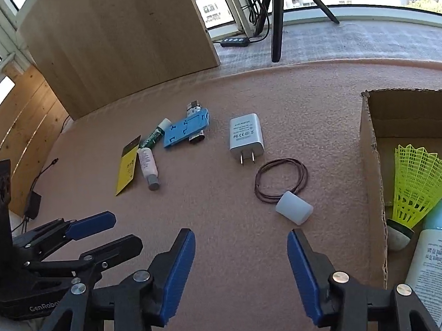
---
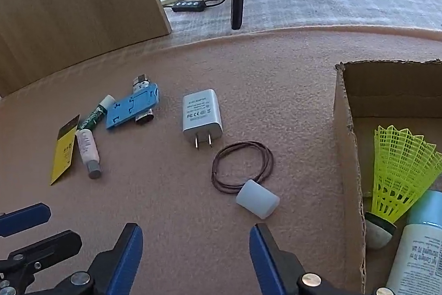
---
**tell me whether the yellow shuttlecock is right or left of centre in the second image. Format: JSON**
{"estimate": "right"}

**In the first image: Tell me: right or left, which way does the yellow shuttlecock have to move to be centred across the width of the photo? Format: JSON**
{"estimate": "left"}

